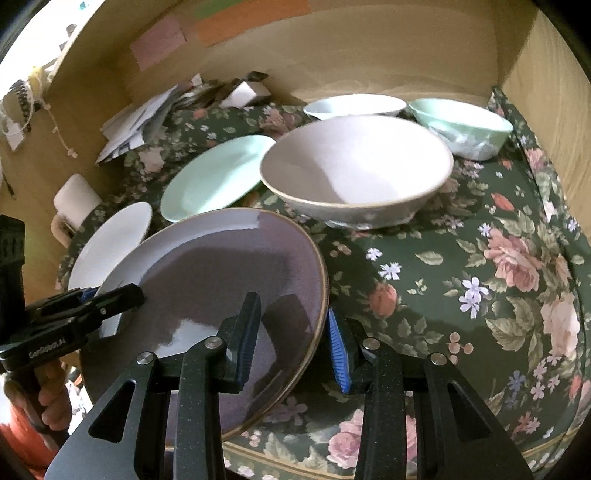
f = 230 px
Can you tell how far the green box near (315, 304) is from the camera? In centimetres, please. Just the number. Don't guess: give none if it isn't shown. none
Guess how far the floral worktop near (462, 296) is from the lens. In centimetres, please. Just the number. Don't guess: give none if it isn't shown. 11.1
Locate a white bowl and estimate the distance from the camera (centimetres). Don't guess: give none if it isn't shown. (354, 105), 30.7 cm
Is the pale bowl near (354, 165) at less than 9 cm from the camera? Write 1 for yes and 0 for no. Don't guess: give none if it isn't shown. 0
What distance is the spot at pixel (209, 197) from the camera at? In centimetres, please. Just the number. 28.4
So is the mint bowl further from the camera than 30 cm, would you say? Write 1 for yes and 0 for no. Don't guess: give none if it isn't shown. 0
